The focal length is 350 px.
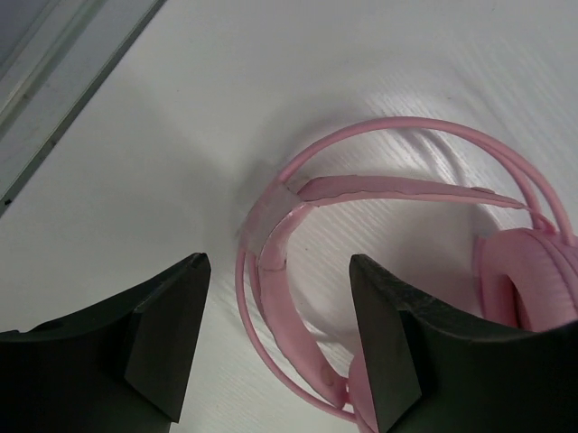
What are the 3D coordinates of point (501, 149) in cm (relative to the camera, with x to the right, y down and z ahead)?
(13.2, -4.6, 22.1)

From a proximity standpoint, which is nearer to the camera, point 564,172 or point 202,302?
point 202,302

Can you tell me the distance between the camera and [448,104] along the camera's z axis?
0.703 ft

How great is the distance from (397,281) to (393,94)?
0.14m

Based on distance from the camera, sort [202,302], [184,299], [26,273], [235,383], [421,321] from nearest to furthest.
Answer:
1. [421,321]
2. [184,299]
3. [202,302]
4. [26,273]
5. [235,383]

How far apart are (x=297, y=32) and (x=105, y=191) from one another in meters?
0.15

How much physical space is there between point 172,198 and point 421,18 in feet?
0.59

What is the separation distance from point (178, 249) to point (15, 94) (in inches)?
5.12

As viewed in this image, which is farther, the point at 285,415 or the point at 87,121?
the point at 285,415

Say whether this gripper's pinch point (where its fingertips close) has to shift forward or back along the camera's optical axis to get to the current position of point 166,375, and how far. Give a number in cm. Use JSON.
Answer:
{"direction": "back", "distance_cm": 4.7}

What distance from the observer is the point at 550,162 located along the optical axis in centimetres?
22.8

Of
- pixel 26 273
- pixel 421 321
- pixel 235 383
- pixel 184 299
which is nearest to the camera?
pixel 421 321

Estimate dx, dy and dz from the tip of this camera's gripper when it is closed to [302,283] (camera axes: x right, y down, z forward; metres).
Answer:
(0.014, 0.026, 0.092)

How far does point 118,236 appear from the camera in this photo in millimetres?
224

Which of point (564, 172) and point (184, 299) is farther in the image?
point (564, 172)

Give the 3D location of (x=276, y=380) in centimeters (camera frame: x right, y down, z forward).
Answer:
(-1.1, 11.8, 26.2)

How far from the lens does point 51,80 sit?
20.2 centimetres

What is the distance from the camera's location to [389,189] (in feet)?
0.62

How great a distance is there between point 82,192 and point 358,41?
0.618 ft

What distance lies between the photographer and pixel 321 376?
21.4 cm

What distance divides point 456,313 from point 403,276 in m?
0.17

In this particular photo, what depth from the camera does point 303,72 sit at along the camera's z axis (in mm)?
204

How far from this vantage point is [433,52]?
206 mm

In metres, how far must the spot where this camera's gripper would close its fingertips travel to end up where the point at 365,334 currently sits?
0.05

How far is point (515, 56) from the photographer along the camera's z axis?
209 mm

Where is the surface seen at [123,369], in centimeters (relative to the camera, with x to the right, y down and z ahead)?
(-3.7, 3.2, 7.7)

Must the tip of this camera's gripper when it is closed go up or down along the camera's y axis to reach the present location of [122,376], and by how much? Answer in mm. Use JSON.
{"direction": "down", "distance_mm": 18}
